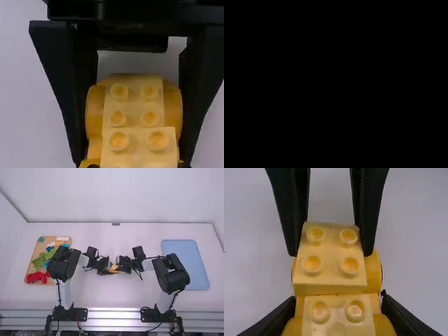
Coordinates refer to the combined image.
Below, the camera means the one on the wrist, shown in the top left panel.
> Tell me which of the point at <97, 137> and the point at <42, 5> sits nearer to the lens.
The point at <97, 137>.
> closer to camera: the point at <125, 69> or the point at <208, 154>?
The point at <208, 154>.
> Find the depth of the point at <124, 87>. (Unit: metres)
0.115 metres.
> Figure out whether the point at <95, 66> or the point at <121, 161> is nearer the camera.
The point at <121, 161>.
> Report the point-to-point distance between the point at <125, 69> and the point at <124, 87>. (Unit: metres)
0.070 metres.
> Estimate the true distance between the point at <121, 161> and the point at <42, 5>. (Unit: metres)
0.195 metres.
